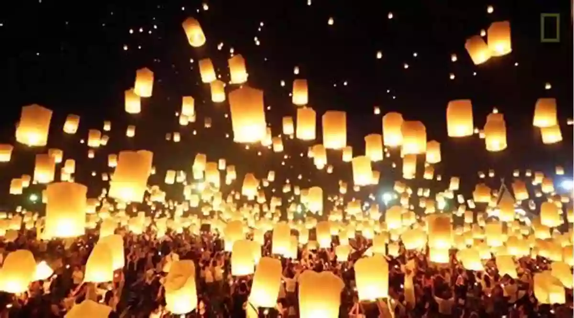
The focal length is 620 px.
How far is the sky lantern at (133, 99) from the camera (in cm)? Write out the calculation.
Edge pixels: (132, 88), (132, 113)
Real size ≈ 38.7 cm
Apparent size = 113 - 88 = 25 px
Distance from the camera = focal length · real size / apparent size = 620 · 38.7 / 25 = 959.8 cm
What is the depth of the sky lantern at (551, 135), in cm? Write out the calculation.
Edge pixels: (541, 137), (561, 132)
Real size ≈ 27.4 cm
Apparent size = √((561 - 541)² + (137 - 132)²) = 21 px
Distance from the camera = focal length · real size / apparent size = 620 · 27.4 / 21 = 809.0 cm
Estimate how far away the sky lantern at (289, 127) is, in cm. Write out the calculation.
Edge pixels: (288, 115), (289, 135)
Real size ≈ 35.2 cm
Apparent size = √((289 - 288)² + (135 - 115)²) = 20 px
Distance from the camera = focal length · real size / apparent size = 620 · 35.2 / 20 = 1091.2 cm
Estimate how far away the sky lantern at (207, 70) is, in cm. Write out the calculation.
Edge pixels: (203, 58), (210, 83)
Real size ≈ 35.3 cm
Apparent size = √((210 - 203)² + (83 - 58)²) = 26 px
Distance from the camera = focal length · real size / apparent size = 620 · 35.3 / 26 = 841.8 cm
